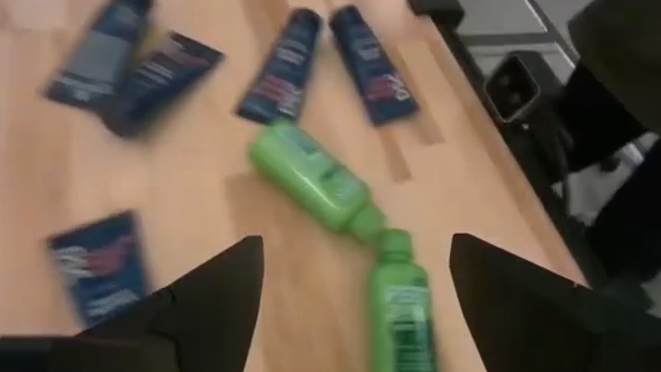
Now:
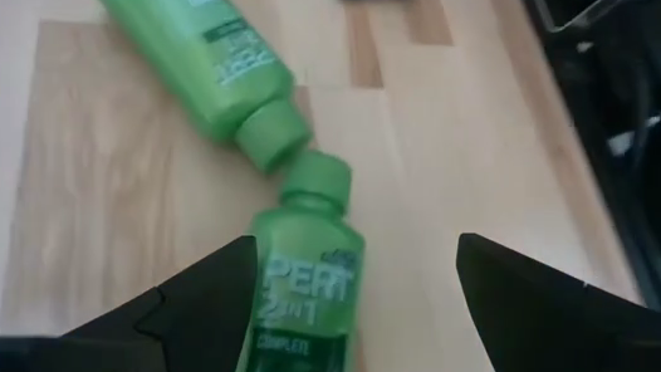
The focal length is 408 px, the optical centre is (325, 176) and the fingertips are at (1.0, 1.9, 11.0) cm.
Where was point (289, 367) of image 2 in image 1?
[408, 337]
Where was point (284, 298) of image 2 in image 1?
[399, 306]
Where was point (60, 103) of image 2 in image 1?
[247, 223]
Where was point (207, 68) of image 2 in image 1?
[328, 195]
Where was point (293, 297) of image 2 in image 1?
[402, 305]
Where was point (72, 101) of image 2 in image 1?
[252, 220]
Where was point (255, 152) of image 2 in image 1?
[361, 235]
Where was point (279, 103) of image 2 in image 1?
[369, 207]
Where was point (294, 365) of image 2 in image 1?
[409, 335]
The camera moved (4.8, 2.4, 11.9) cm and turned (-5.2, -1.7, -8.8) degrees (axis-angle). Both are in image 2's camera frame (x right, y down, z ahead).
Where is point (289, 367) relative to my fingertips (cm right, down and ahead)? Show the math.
Same point in image 1: (408, 337)
Lens distortion: small
Corrected for the turn = (408, 337) rotated by (5.2, 1.7, 8.8) degrees = (396, 308)
Parallax in x = 396 - 289 = 107 px
Pixels from centre = 396 - 325 = 71 px
Depth = (focal length · move right - pixels from centre · move ahead) / parallax = (408 · 4.8 - 71 · 11.9) / 107 = (1958.4 - 844.9) / 107 = 1113.5 / 107 = 10.4 cm
Right of the camera = (x - centre x) · depth / focal length = (289 - 325) · 10.4 / 408 = -0.9 cm
Down from the camera = (y - centre y) · depth / focal length = (367 - 176) · 10.4 / 408 = 4.9 cm
From the fingertips = (right, down, depth) - fingertips = (-0.9, 4.9, 10.4) - (1.0, 1.9, 11.0) = (-1.9, 3.0, -0.6) cm
If I closed now, would that point be between the fingertips? no
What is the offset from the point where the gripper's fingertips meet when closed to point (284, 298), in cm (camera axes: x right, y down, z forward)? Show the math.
Same point in image 1: (399, 306)
Lens distortion: small
Corrected for the turn = (399, 306) rotated by (5.2, 1.7, 8.8) degrees = (392, 277)
Parallax in x = 392 - 284 = 108 px
Pixels from centre = 392 - 325 = 67 px
Depth = (focal length · move right - pixels from centre · move ahead) / parallax = (408 · 4.8 - 67 · 11.9) / 108 = (1958.4 - 797.3) / 108 = 1161.1 / 108 = 10.8 cm
Right of the camera = (x - centre x) · depth / focal length = (284 - 325) · 10.8 / 408 = -1.1 cm
Down from the camera = (y - centre y) · depth / focal length = (298 - 176) · 10.8 / 408 = 3.2 cm
From the fingertips = (right, down, depth) - fingertips = (-1.1, 3.2, 10.8) - (1.0, 1.9, 11.0) = (-2.1, 1.3, -0.2) cm
If I closed now, would that point be between the fingertips? maybe
